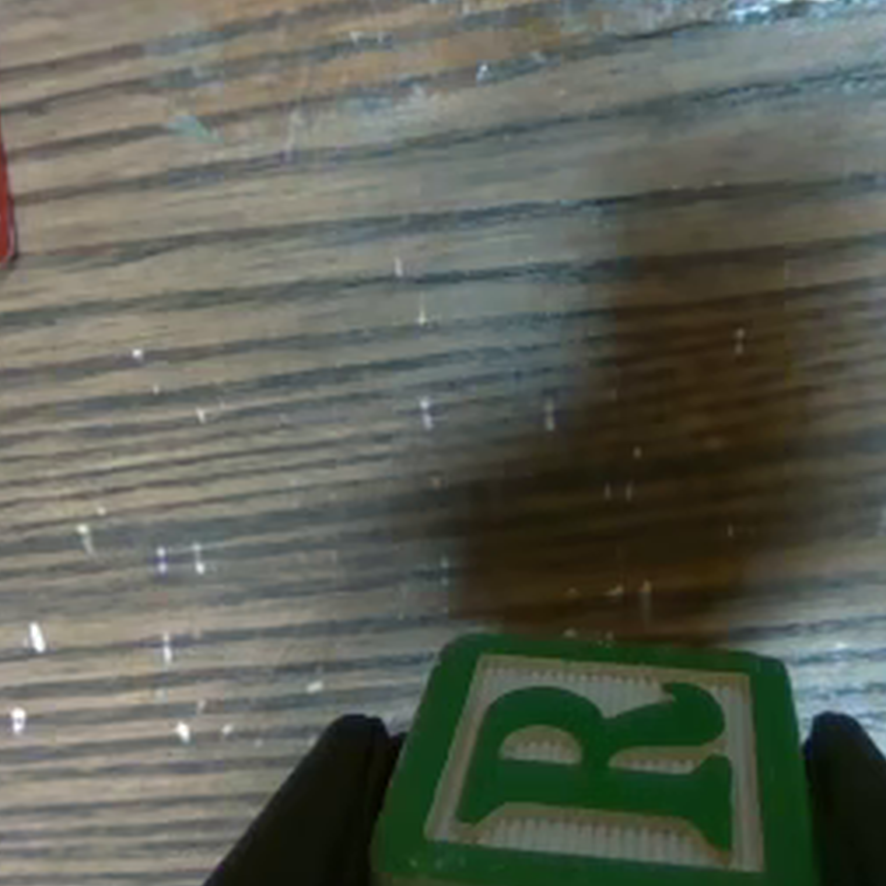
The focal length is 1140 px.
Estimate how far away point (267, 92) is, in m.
0.11
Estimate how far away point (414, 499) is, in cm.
12.0
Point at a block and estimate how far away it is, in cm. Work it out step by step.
Pixel: (597, 859)
Opposite edges: (379, 824), (807, 824)
Size in the image = 807 - 379 = 428 px
Physical size: about 2.9 cm
Distance from the camera = focal length * physical size / size in the image = 1140 * 2.9 / 428 = 7.7 cm
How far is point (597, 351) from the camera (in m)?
0.12
